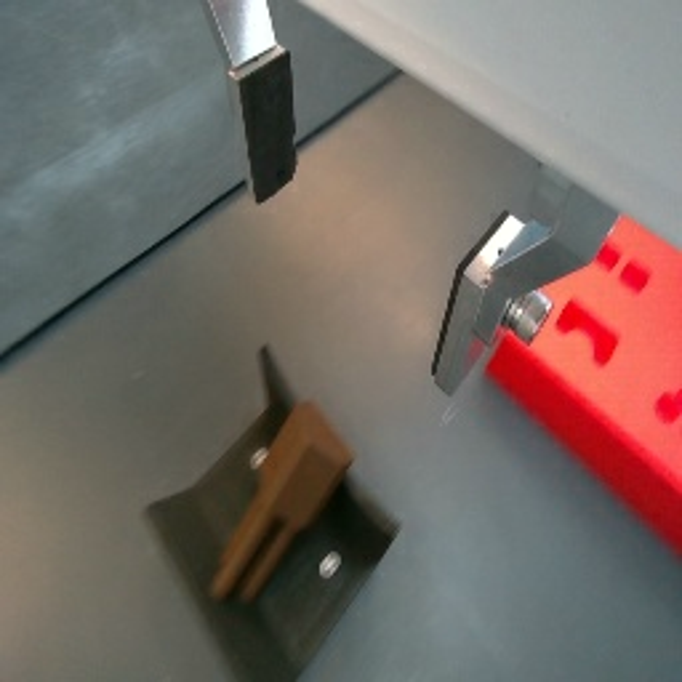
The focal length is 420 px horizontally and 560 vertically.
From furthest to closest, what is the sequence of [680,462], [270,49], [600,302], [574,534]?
[600,302]
[574,534]
[680,462]
[270,49]

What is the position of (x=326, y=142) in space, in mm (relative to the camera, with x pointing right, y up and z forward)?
(-8, 164, 458)

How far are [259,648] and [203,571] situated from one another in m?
0.05

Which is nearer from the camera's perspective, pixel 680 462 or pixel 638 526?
pixel 680 462

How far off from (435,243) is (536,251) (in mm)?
326

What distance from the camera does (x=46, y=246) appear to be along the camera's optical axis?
13.45 inches

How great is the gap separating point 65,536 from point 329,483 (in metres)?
0.20

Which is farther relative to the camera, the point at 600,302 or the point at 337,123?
the point at 337,123

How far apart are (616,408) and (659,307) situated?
0.296 feet

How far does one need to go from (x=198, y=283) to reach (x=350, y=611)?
24.2 cm

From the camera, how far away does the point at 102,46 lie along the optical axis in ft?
1.15

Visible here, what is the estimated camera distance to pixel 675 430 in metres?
0.29

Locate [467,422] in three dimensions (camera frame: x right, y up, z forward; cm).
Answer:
(10.9, -5.0, 33.8)

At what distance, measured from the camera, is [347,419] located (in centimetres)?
33.4

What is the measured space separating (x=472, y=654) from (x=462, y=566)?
1.63 inches

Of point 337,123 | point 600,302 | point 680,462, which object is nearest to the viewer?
point 680,462

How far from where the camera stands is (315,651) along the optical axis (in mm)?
264

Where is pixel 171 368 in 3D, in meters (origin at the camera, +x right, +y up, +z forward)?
(-0.133, -0.017, 0.343)

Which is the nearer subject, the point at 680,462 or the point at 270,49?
the point at 270,49

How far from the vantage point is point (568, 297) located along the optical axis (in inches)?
12.96

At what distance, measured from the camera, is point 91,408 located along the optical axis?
1.068ft

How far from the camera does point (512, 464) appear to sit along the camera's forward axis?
0.33 m

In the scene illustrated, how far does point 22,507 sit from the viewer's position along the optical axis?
0.29 m
